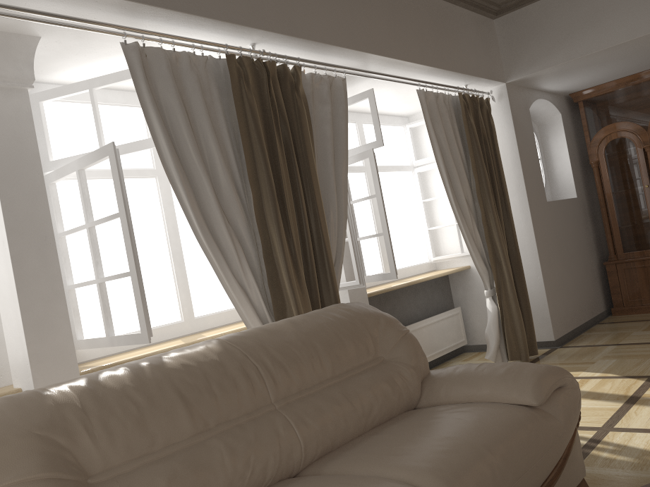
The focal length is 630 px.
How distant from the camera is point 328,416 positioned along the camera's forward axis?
2.11m

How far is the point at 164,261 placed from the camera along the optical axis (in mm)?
3805

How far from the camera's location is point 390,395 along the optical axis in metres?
2.36

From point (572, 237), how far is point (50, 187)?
15.4 feet

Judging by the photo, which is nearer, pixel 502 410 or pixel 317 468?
pixel 317 468

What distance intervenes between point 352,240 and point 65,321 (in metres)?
1.88

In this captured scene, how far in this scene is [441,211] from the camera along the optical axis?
19.3ft

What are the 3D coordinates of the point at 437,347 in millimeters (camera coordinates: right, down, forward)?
(966, 899, 5367)

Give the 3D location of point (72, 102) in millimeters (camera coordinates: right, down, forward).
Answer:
(-1385, -773, 3454)

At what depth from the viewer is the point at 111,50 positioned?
3.08 m

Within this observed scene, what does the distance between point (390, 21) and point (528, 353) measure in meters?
2.84

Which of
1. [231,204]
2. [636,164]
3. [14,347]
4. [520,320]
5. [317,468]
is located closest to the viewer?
[317,468]

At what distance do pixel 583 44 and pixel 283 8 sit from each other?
2.77 meters

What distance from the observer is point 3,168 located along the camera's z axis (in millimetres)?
2646

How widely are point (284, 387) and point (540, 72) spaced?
4103mm

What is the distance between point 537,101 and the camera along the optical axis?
5.96m

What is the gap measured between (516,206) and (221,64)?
3.17m

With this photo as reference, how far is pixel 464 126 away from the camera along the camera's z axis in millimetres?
5053

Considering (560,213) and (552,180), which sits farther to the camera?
(552,180)

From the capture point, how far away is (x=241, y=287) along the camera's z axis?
120 inches

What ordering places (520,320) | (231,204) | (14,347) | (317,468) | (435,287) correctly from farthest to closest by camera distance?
(435,287) → (520,320) → (231,204) → (14,347) → (317,468)

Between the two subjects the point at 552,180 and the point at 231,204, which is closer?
the point at 231,204

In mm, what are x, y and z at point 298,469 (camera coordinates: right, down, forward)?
(-85, 720, 1989)
